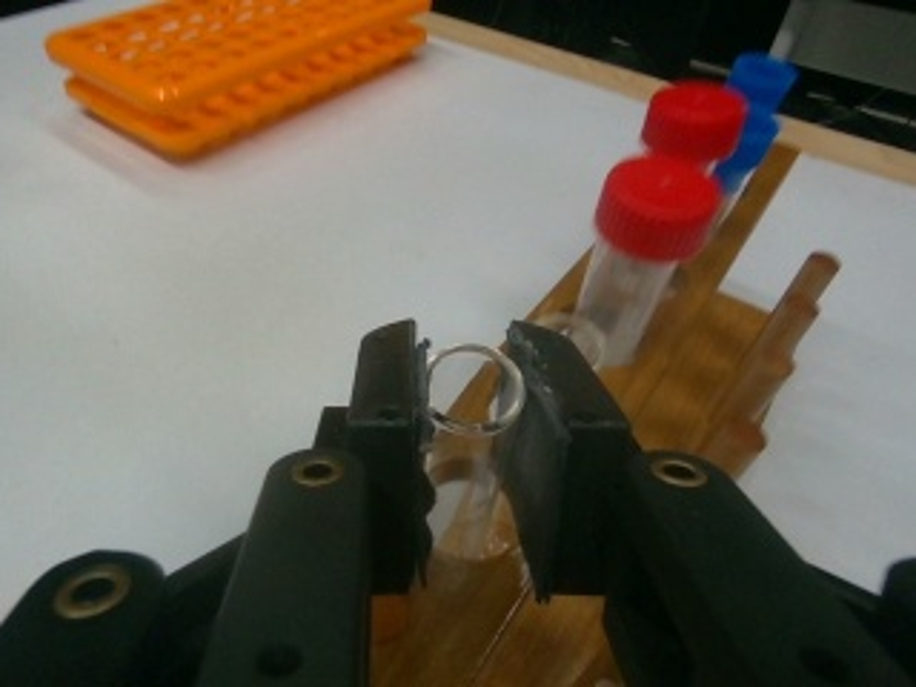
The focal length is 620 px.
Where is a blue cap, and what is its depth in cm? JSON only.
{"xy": [759, 78], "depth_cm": 16.6}
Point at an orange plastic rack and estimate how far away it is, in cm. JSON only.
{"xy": [193, 67], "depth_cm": 35.6}
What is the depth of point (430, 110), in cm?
42.1
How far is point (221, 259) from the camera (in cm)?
30.5
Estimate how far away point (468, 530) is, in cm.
9.9
